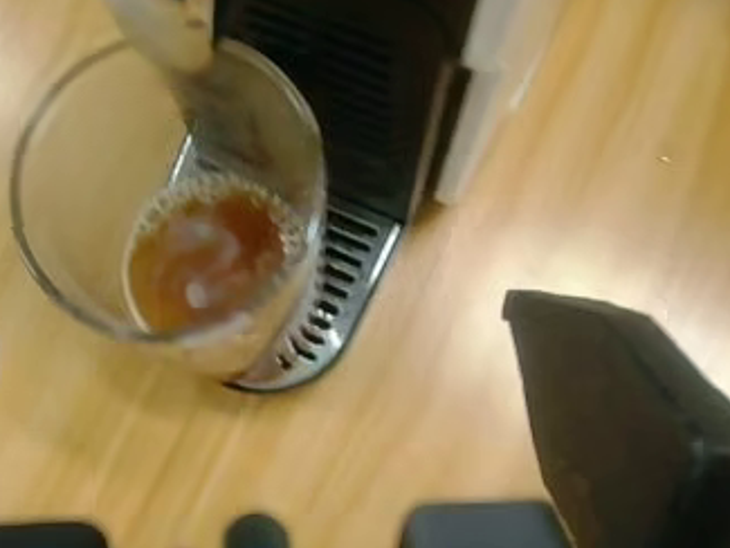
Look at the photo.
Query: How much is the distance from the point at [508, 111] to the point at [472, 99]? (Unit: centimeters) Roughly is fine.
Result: About 9 cm
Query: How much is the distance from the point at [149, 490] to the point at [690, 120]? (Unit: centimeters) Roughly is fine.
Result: About 24 cm
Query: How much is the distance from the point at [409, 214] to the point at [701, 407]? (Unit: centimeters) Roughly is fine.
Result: About 15 cm
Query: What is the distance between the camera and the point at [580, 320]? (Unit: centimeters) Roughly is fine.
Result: About 10 cm
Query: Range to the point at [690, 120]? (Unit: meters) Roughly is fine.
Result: About 0.27 m
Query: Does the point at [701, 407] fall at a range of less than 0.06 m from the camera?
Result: No
